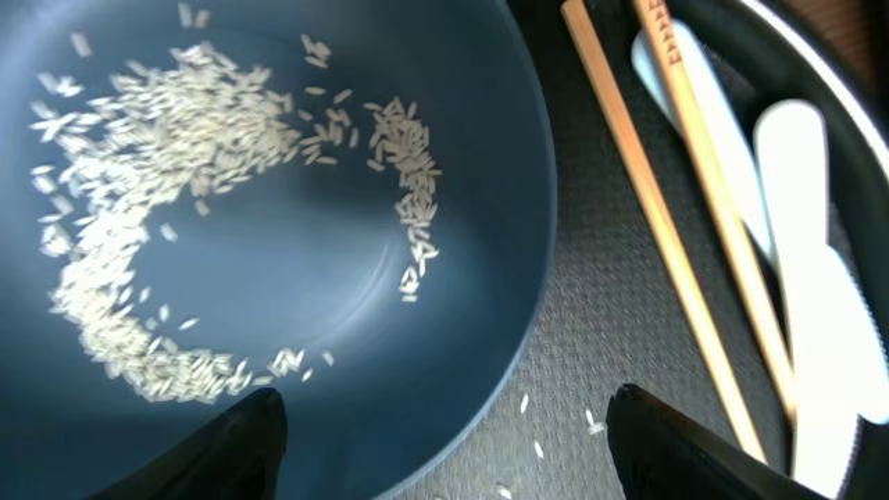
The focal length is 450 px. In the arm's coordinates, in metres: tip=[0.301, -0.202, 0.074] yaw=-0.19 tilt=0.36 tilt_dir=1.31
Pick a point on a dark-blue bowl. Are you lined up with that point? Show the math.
Dark-blue bowl: at (285, 265)
Where the gripper would land: (439, 327)
Error right in the picture ≈ -0.056 m
Error up in the picture ≈ 0.021 m
Picture right, in the arm's axes = (cos(yaw), sin(yaw)) = (cos(-0.19), sin(-0.19)) = (0.982, -0.189)
Picture up, in the arm's axes = (-sin(yaw), cos(yaw)) = (0.189, 0.982)
Move = error right · picture right + error up · picture up = -0.056 · (0.982, -0.189) + 0.021 · (0.189, 0.982) = (-0.051, 0.031) m
Goal = tip + move = (0.301, -0.202) + (-0.051, 0.031) = (0.250, -0.171) m
Distance to move = √((-0.051)² + 0.031²) = 0.060 m
Lined up (within 0.02 m)? 0.060 ≥ 0.02, so no
